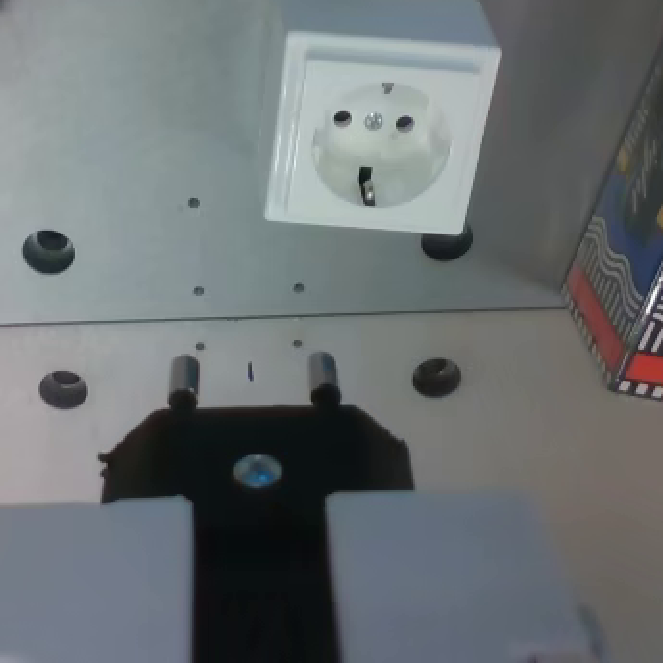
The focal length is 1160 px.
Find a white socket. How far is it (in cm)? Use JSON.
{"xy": [383, 75], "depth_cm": 32.5}
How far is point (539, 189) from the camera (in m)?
0.399
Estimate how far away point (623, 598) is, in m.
0.500
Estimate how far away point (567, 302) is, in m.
0.408
